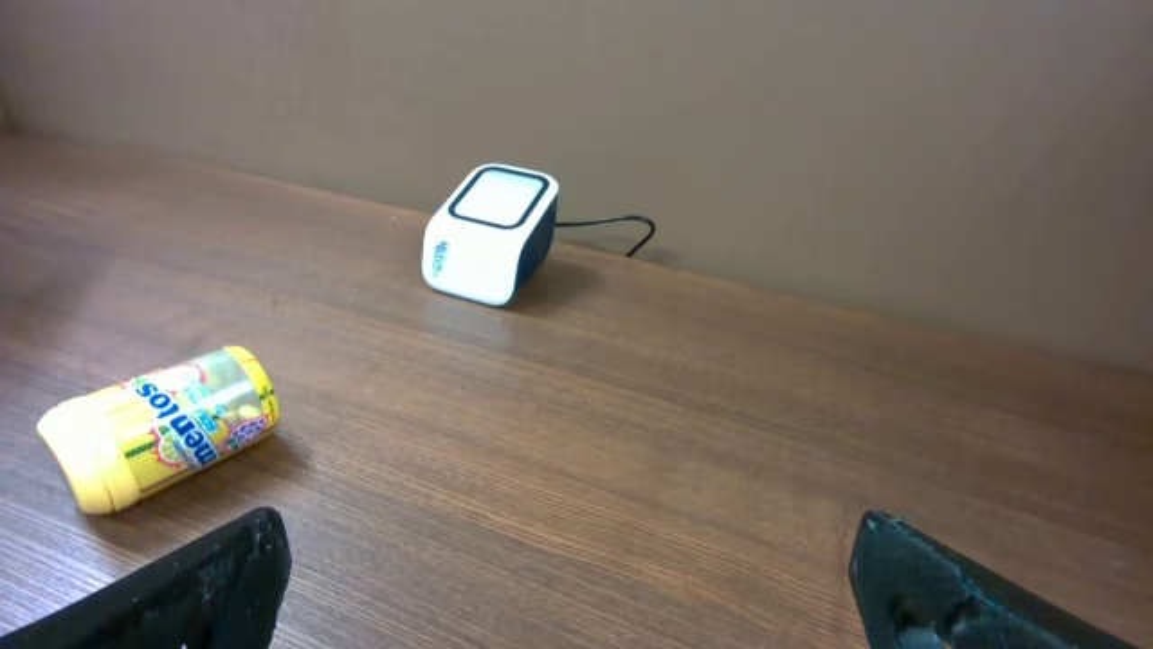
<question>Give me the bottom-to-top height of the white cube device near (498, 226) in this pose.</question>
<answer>It stands 3.4 inches high.</answer>
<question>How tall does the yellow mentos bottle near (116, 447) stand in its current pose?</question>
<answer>It's 2.2 inches tall.</answer>
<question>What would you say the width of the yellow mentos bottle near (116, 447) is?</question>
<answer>roughly 2.1 inches</answer>
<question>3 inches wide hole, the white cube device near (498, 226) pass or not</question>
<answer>Nope.</answer>
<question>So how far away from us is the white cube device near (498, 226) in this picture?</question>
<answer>Estimated at 19.5 inches.</answer>
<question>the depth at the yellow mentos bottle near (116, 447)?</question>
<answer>It's about 10.5 inches away.</answer>
